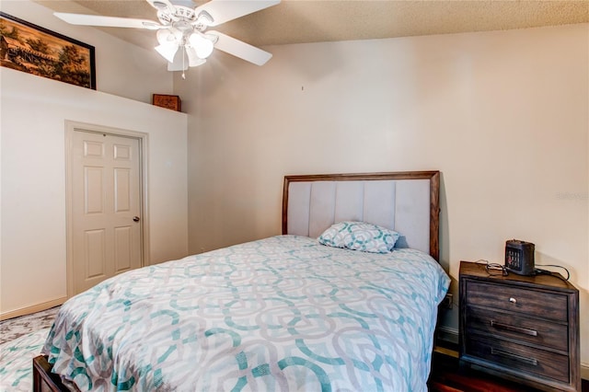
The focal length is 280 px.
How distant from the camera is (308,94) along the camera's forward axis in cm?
297

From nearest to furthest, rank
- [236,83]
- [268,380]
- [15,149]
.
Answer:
[268,380]
[15,149]
[236,83]

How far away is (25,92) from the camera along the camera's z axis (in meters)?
2.61

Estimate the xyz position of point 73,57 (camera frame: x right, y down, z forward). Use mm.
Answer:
(-2449, -1532, 3152)

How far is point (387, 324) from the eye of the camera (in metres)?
1.03

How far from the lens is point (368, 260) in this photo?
1.89 m

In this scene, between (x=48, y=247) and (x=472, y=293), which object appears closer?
(x=472, y=293)

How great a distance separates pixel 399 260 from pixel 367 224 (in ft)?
1.74

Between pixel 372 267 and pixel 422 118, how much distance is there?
1.44m

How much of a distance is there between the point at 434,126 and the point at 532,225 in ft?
3.34

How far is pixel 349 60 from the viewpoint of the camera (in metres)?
2.74

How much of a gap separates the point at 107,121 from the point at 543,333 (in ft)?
13.9

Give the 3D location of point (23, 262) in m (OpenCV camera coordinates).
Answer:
(-2.54, 0.62, 2.67)

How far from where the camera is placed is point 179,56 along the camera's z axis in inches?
84.3

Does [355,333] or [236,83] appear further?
[236,83]

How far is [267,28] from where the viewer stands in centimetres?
268

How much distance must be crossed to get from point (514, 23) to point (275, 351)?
2649 millimetres

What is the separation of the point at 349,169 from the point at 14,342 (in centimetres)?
301

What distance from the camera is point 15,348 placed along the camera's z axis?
2037mm

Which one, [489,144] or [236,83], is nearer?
[489,144]

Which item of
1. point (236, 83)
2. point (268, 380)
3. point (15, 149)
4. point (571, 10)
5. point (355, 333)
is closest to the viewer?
point (268, 380)

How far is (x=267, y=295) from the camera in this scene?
125 cm

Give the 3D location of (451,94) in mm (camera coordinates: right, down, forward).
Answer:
(1277, -827, 2318)
